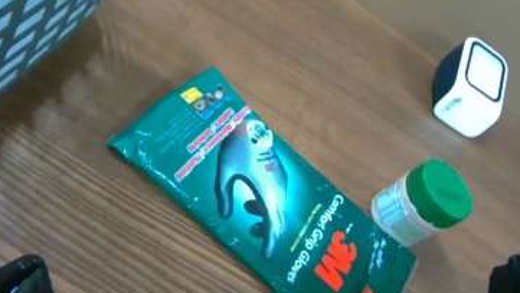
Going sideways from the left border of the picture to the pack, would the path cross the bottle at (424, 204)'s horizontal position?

no

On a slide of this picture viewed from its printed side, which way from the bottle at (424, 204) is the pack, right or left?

left

